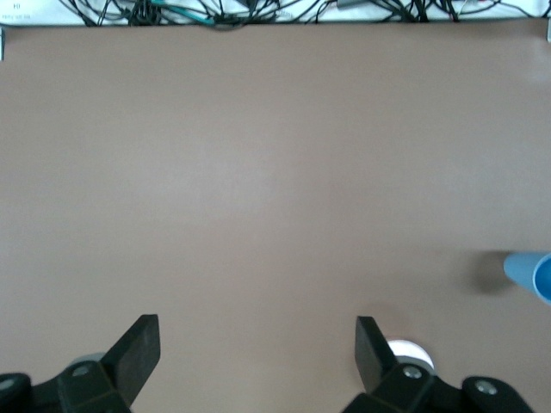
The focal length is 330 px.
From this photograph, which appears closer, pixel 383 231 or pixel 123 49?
pixel 383 231

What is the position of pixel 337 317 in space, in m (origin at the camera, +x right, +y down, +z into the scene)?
(0.114, 0.207, 0.645)

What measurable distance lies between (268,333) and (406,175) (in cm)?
40.6

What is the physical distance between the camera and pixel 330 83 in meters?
0.64

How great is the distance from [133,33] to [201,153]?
28.5cm

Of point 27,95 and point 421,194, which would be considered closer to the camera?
point 421,194

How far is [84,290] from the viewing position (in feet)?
2.29

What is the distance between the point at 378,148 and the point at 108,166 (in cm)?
54.5

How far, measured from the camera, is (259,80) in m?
0.65

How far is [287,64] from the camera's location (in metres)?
0.64

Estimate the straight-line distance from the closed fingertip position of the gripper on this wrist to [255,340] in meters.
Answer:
0.54

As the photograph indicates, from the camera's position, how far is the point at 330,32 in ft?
2.08

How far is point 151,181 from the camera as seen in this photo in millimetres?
678

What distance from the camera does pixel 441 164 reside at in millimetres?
619

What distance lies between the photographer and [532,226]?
60.4 centimetres

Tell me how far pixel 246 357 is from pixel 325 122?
48.8 centimetres

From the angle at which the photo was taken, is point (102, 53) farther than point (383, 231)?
Yes

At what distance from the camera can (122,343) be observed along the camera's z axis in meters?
0.12

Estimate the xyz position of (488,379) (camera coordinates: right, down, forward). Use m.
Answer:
(0.062, 0.050, 0.098)

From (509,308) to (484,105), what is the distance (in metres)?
0.38

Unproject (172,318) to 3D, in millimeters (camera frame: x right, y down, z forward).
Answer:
(-216, 222, 680)

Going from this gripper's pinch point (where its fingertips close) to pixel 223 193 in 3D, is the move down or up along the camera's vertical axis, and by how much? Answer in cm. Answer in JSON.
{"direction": "up", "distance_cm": 9.6}

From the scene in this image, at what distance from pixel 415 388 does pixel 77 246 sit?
29.96 inches

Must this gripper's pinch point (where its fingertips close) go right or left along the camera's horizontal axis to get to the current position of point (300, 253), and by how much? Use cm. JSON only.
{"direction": "right", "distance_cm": 5.4}

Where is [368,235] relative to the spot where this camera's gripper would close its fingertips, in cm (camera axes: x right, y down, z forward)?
(18.3, -1.4, 47.2)
